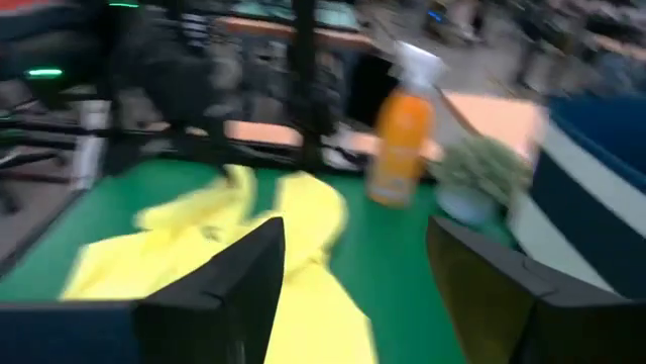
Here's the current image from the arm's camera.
| measured depth of the spot at (303, 82) | 533 mm. |
| the spot at (630, 38) or the spot at (253, 314) nearer camera | The spot at (253, 314). |
| deeper object, the spot at (313, 56) vs the spot at (255, 250) | The spot at (313, 56). |
| the spot at (564, 56) camera depth | 3446 mm. |
| sensor-to-spot at (312, 112) distance | 558 mm. |
| spatial distance the spot at (303, 82) to the spot at (255, 250) | 487 mm. |
| Euclidean the spot at (312, 112)–the spot at (313, 56) | 92 mm. |
